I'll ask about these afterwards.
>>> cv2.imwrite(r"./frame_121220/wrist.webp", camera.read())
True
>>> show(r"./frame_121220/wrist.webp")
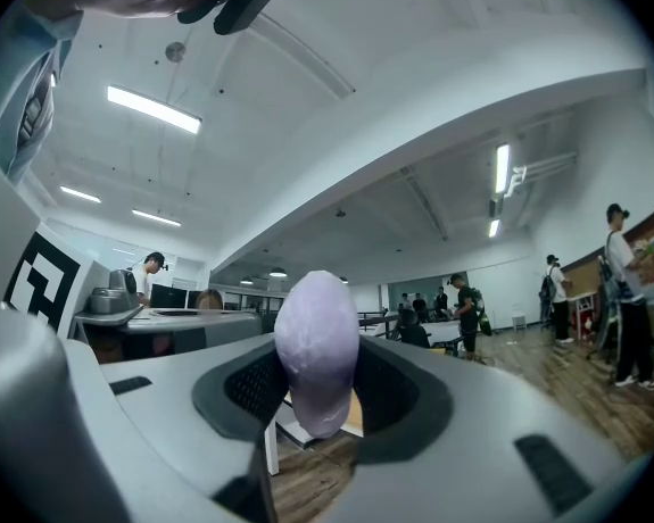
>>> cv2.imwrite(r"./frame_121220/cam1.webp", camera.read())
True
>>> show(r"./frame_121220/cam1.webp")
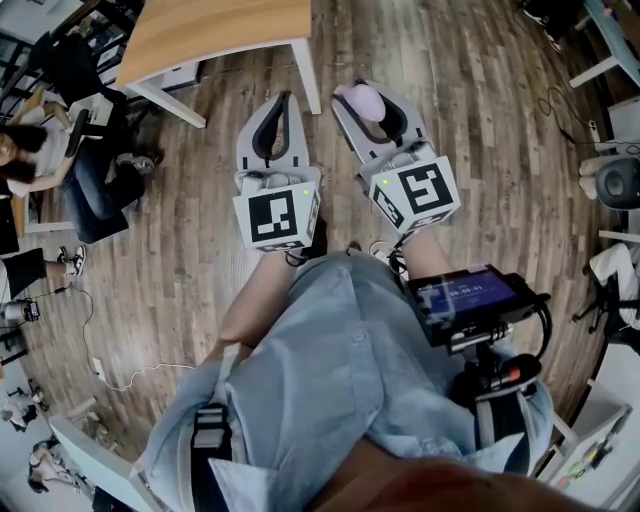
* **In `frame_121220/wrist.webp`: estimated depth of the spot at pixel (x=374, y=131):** 3.8 feet
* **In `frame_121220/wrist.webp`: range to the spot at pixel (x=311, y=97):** 5.4 feet
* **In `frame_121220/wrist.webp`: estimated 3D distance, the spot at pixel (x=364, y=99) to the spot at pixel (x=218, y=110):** 6.7 feet
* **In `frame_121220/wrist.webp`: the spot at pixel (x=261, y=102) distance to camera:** 5.5 feet
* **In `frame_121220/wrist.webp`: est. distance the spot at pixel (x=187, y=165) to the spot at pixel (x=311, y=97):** 9.1 feet
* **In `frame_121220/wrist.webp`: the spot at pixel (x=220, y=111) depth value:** 5.6 feet
